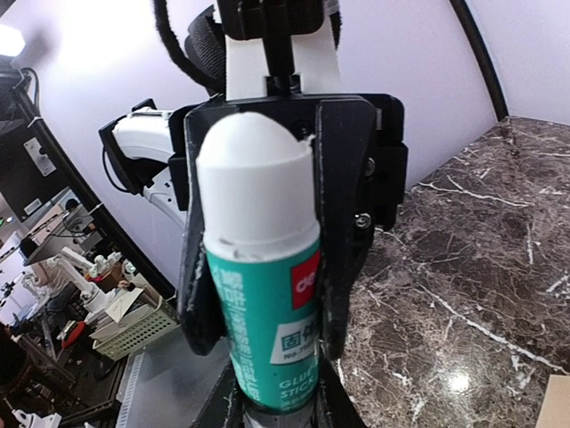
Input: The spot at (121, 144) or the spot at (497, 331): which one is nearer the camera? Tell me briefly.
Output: That would be the spot at (497, 331).
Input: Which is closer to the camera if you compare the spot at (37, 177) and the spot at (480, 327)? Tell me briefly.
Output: That would be the spot at (480, 327).
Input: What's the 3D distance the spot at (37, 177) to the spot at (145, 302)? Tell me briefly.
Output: Looks like 43.7 cm.
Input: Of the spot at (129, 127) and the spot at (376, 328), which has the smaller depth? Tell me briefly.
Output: Closer: the spot at (129, 127)
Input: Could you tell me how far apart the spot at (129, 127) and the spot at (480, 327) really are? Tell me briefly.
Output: I'd say 50.7 cm.
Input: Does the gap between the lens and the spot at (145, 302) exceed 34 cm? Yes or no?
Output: Yes
